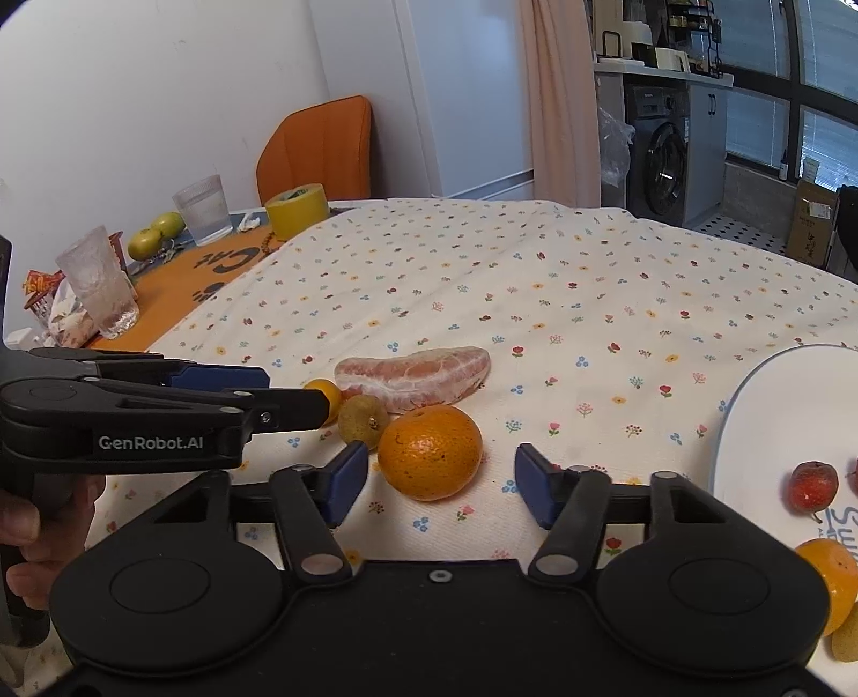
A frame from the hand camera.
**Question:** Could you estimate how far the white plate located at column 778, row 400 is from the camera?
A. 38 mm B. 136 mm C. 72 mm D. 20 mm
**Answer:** B.

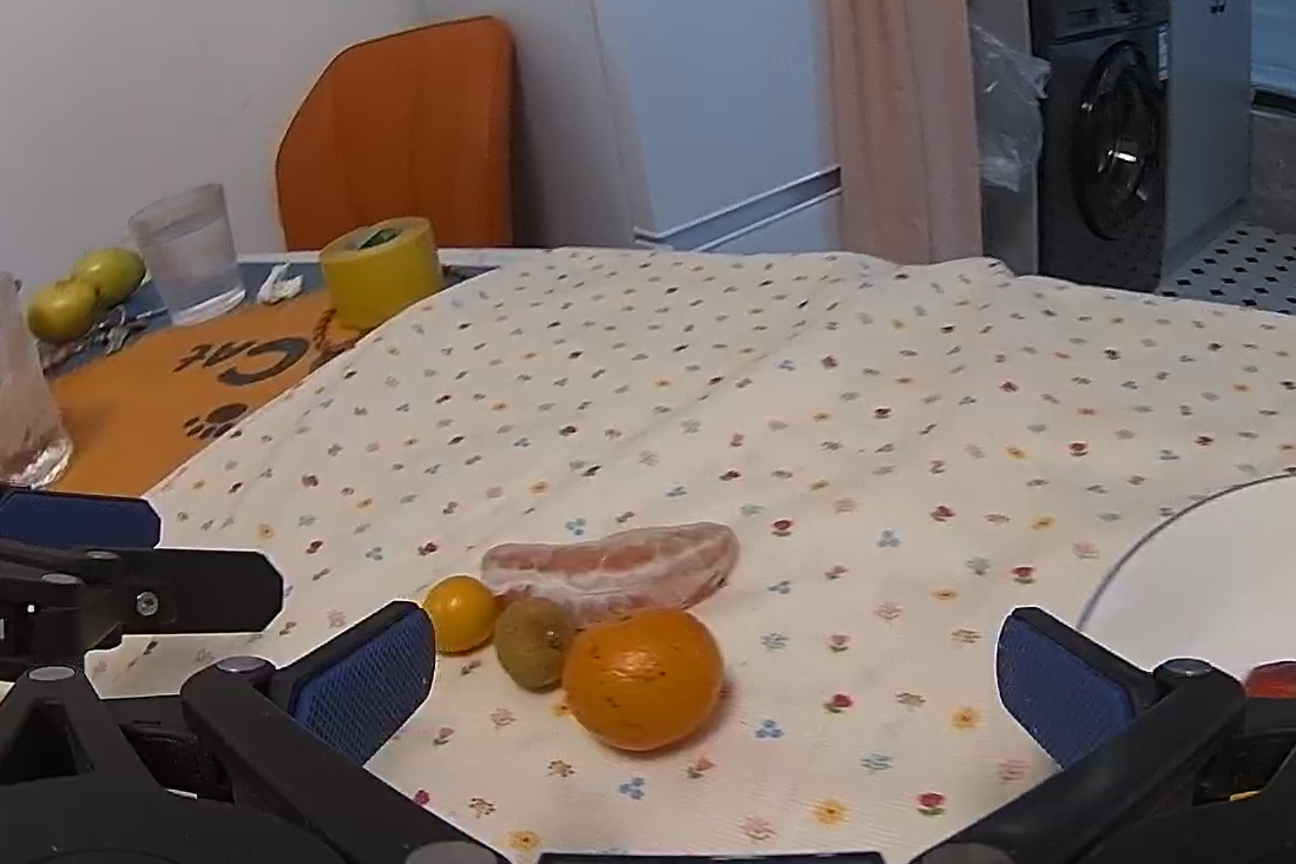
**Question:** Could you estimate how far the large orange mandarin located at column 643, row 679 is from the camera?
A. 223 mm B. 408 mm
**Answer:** A.

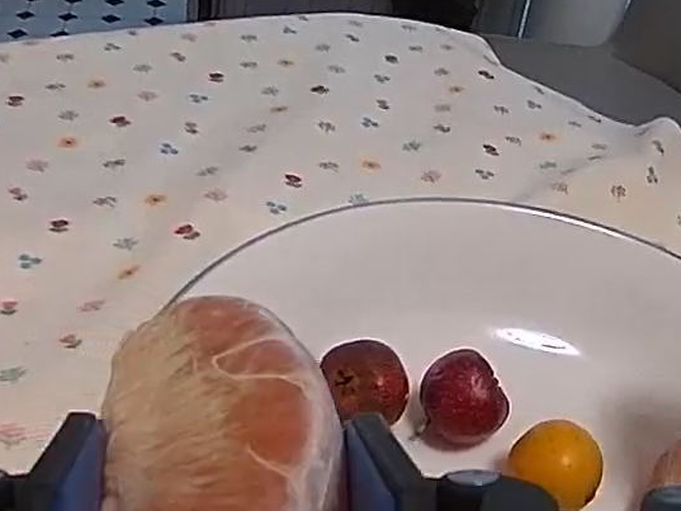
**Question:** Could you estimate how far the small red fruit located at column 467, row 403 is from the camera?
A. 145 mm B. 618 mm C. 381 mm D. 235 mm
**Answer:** D.

